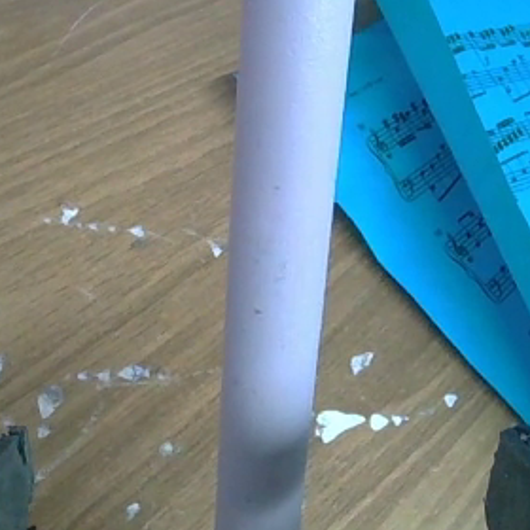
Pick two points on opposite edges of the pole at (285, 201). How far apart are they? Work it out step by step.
Real size ≈ 1.1 cm
Endpoints: (234, 196), (332, 206)
Size in the image = sqrt((332 - 234)^2 + (206 - 196)^2) = 99 px
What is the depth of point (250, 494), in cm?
9.1
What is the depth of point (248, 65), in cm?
8.2
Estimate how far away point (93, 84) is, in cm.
21.6
